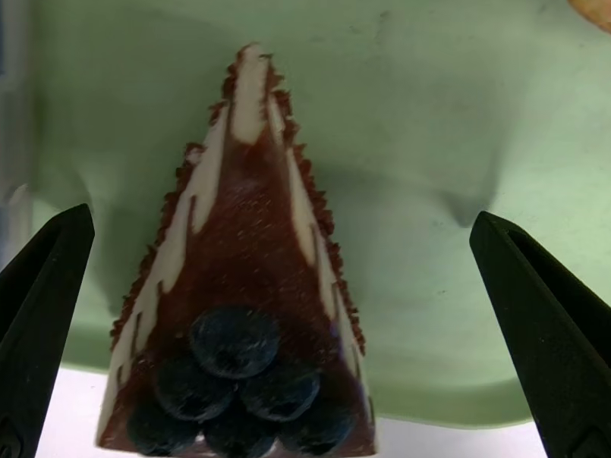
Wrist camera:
- additional distance point (430,150) beyond point (198,387): 4cm
- point (332,315) depth: 9cm
- straight-line distance point (186,389) to point (458,226): 9cm
- estimated depth of point (186,389): 8cm
- range offset point (406,403) behind point (458,226): 4cm
- estimated depth of point (451,53): 11cm
